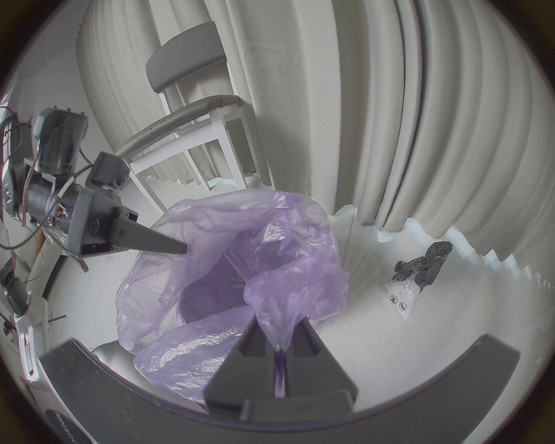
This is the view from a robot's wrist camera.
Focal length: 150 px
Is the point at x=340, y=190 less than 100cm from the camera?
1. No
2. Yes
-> 2.
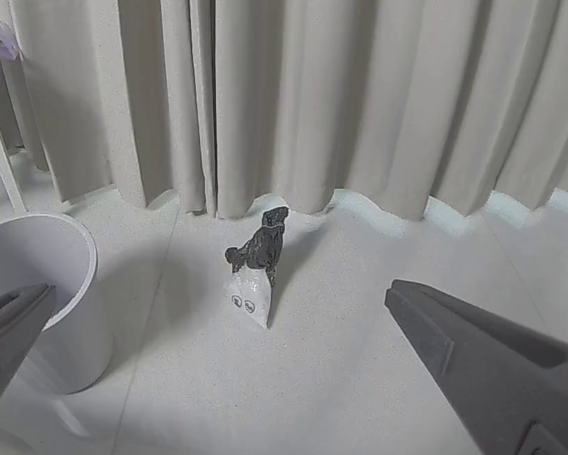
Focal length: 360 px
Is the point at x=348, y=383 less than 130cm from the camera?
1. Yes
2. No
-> 1.
